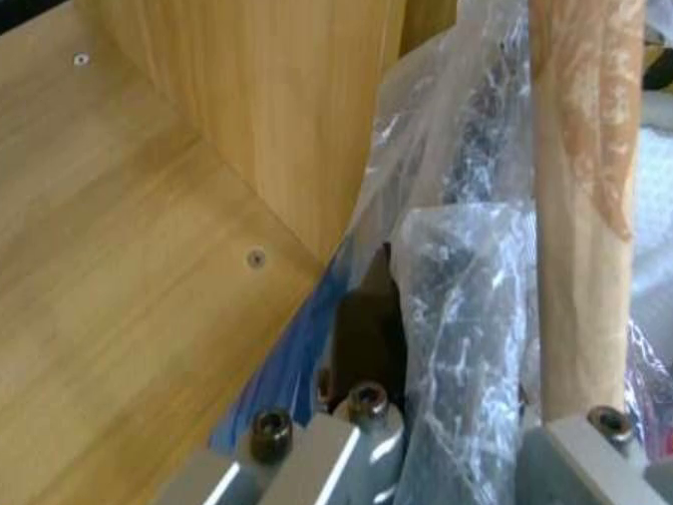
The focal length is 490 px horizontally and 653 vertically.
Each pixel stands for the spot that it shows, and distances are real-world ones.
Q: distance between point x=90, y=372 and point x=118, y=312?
3.7cm
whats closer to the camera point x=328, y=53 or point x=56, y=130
Point x=328, y=53
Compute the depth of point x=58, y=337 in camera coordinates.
34.4cm
